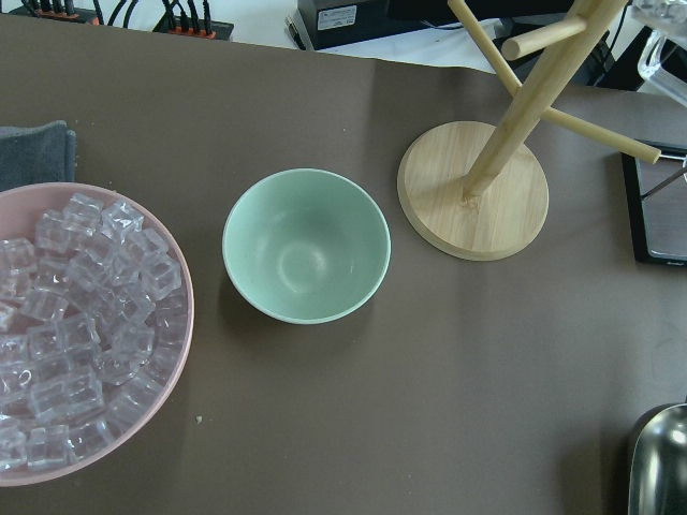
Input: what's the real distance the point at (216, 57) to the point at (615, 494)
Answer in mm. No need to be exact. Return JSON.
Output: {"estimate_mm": 555}
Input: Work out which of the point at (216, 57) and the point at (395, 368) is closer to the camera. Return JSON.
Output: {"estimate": "point at (395, 368)"}
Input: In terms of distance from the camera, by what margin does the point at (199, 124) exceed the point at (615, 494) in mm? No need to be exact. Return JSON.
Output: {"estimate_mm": 88}
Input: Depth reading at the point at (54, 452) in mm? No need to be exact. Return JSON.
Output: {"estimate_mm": 315}
